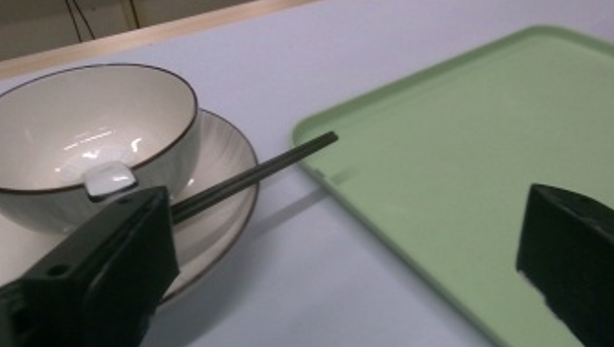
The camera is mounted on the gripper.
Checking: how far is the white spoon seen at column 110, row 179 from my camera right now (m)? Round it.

0.15

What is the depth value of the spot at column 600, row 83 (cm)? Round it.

38

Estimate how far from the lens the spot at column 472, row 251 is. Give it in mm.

231

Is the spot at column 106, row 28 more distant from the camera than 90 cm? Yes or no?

Yes

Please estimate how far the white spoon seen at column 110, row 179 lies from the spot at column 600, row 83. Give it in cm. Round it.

43

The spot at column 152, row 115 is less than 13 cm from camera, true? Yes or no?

No

